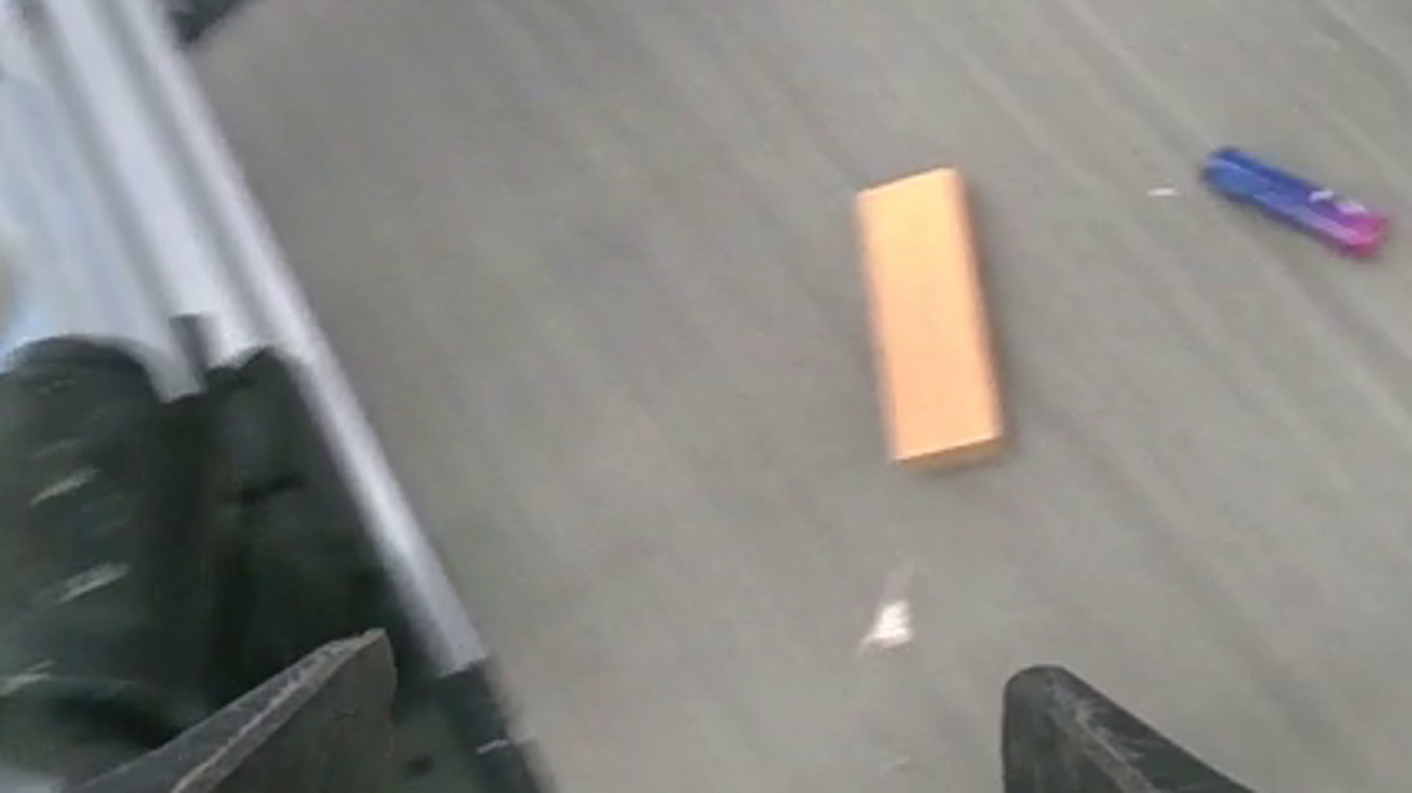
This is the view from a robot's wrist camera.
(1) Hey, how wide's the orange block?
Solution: That'd be about 1.1 inches.
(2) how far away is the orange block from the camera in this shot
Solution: Looks like 14.0 inches.
